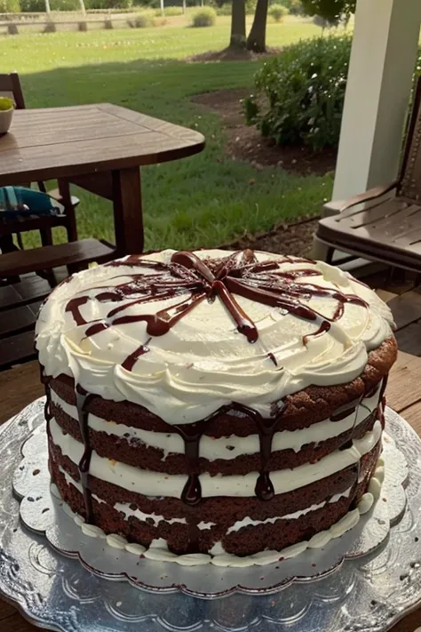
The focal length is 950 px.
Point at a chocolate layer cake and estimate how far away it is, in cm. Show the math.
Pixel: (215, 402)
Edge pixels: (47, 394), (380, 412)
Size in pixels = sqrt((380 - 47)^2 + (412 - 394)^2) = 333 px
Physical size ≈ 22.5 cm
Distance = focal length * physical size / size in pixels = 950 * 22.5 / 333 = 64.2 cm
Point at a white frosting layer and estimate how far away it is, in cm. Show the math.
Pixel: (209, 344)
Edge pixels: (38, 349), (390, 333)
Size in pixels = sqrt((390 - 38)^2 + (349 - 333)^2) = 352 px
Physical size ≈ 23.5 cm
Distance = focal length * physical size / size in pixels = 950 * 23.5 / 352 = 63.4 cm
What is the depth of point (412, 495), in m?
0.68
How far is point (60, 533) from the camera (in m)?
0.65
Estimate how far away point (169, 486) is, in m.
0.63
